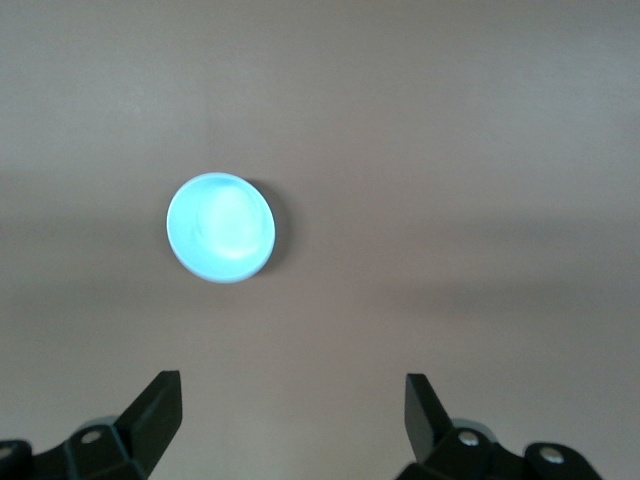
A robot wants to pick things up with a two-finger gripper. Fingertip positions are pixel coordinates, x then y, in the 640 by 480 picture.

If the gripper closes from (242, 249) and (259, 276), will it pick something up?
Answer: Yes

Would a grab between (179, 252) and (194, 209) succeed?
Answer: No

